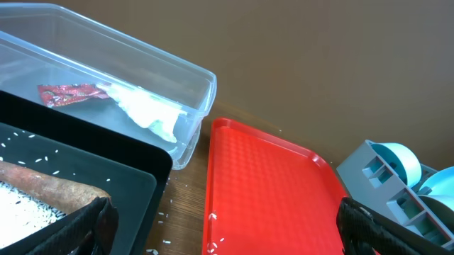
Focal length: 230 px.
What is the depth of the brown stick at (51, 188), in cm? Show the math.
True size ≈ 2.5 cm
Edge pixels: (48, 203), (55, 177)
Size in pixels = √((55 - 48)² + (203 - 177)²) = 27 px
Distance from the camera = focal length × true size / size in pixels = 230 × 2.5 / 27 = 21.3 cm
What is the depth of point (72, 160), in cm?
27.8
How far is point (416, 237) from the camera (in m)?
0.062
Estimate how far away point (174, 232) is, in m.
0.262
